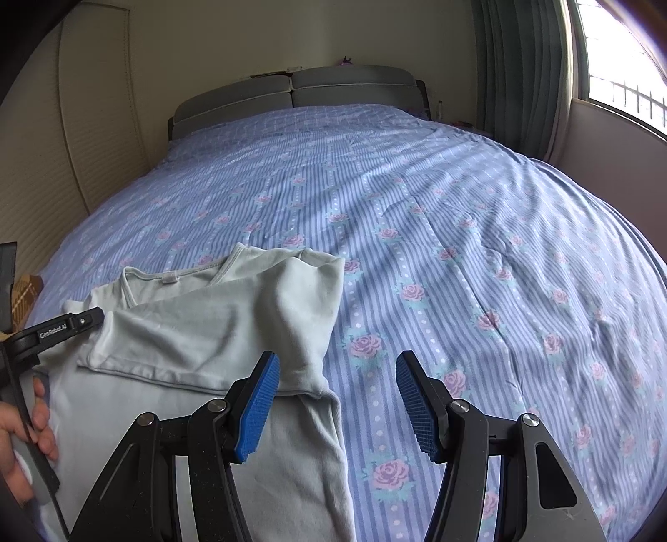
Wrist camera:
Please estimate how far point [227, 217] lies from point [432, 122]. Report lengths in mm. 1400 mm
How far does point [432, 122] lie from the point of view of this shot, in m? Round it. 1.19 m
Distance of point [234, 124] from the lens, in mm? 1144 mm
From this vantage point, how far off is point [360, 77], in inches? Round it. 51 in
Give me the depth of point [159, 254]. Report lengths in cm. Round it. 28 cm
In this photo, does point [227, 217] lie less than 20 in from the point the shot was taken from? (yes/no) Yes
